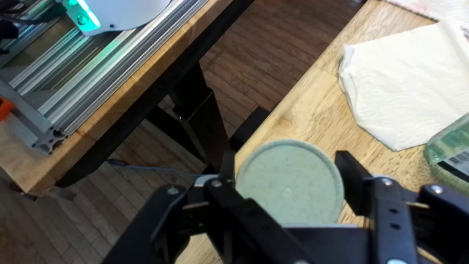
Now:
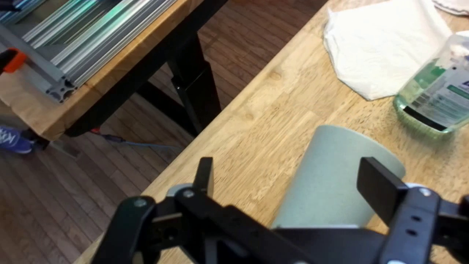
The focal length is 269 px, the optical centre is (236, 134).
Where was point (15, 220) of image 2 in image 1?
[18, 250]
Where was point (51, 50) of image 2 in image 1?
[40, 97]
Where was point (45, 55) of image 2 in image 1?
[33, 103]
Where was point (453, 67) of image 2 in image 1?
out of view
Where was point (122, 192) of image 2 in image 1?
[126, 219]
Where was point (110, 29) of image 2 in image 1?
[103, 71]
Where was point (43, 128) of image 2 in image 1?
[30, 184]
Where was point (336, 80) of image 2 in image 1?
[356, 127]
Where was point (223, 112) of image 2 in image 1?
hidden
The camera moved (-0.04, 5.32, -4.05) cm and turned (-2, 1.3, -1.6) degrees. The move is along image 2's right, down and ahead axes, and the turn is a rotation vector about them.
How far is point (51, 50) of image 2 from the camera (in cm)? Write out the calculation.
In image 1: (40, 97)
Lens distortion: small
Without the rotation = (40, 97) rotated by (2, -1.3, 1.6) degrees = (31, 81)
Disparity in y = 81 - 50 = 31 px
Pixels from centre = 81 - 134 = -53 px
Depth = (focal length * move down - pixels from centre * move ahead) / disparity = (269 * 5.32 - (-53) * (-4.05)) / 31 = (1431.08 - 214.65) / 31 = 1216.43 / 31 = 39.2 cm
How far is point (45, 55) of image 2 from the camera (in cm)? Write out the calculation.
In image 1: (33, 103)
Lens distortion: small
Without the rotation = (33, 103) rotated by (2, -1.3, 1.6) degrees = (23, 87)
Disparity in y = 87 - 55 = 32 px
Pixels from centre = 87 - 134 = -47 px
Depth = (focal length * move down - pixels from centre * move ahead) / disparity = (269 * 5.32 - (-47) * (-4.05)) / 32 = (1431.08 - 190.35) / 32 = 1240.73 / 32 = 38.8 cm
